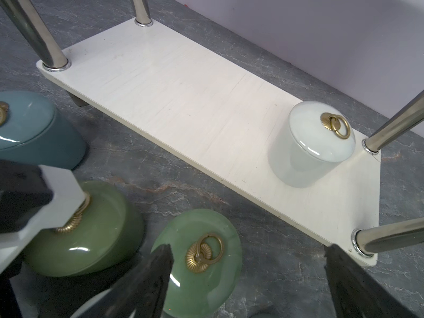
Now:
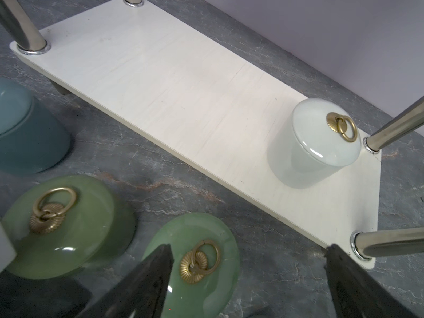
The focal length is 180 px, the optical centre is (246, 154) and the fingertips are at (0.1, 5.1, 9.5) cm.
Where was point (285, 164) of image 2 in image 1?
[285, 164]
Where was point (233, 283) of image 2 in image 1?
[235, 278]
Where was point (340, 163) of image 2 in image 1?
[336, 159]
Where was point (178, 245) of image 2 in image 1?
[183, 240]
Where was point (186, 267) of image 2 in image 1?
[191, 257]
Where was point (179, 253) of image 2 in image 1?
[185, 247]
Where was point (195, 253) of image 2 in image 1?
[200, 245]
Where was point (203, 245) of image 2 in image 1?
[207, 237]
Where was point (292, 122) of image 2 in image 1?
[288, 123]
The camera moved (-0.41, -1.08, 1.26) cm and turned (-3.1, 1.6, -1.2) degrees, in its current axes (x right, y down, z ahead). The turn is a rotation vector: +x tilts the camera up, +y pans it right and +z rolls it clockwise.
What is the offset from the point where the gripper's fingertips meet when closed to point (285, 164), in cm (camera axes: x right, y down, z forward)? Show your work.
Same point in image 1: (285, 164)
Lens distortion: small
Corrected for the turn = (285, 164) rotated by (3.1, -1.6, 1.2) degrees = (280, 155)
Shift in y = 155 − 164 = -9 px, too small to triangulate
Depth by eye ≈ 19.5 cm
Right of the camera = (x − centre x) × depth ÷ focal length = (285 − 246) × 19.5 ÷ 180 = 4.2 cm
Down from the camera = (y − centre y) × depth ÷ focal length = (164 − 154) × 19.5 ÷ 180 = 1.1 cm
Offset = (right, down, depth) − fingertips = (4.2, 1.1, 19.5) − (0.1, 5.1, 9.5) = (4.1, -4.0, 10.0) cm
Is that point where the fingertips would close? no
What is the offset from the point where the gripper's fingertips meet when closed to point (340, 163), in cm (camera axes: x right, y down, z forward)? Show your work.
Same point in image 1: (336, 159)
Lens distortion: small
Corrected for the turn = (336, 159) rotated by (3.1, -1.6, 1.2) degrees = (330, 151)
Shift in y = 151 − 163 = -12 px
Pixels from centre = 151 − 154 = -3 px
Depth = (focal length × move down − pixels from centre × move ahead) ÷ shift = (180 × (-1.08) − (-3) × 1.26) ÷ (-12) = (-194.4 − (-3.78)) ÷ (-12) = -190.62 ÷ (-12) = 15.9 cm
Right of the camera = (x − centre x) × depth ÷ focal length = (340 − 246) × 15.9 ÷ 180 = 8.3 cm
Down from the camera = (y − centre y) × depth ÷ focal length = (163 − 154) × 15.9 ÷ 180 = 0.8 cm
Offset = (right, down, depth) − fingertips = (8.3, 0.8, 15.9) − (0.1, 5.1, 9.5) = (8.2, -4.3, 6.4) cm
Is that point where the fingertips would close? no
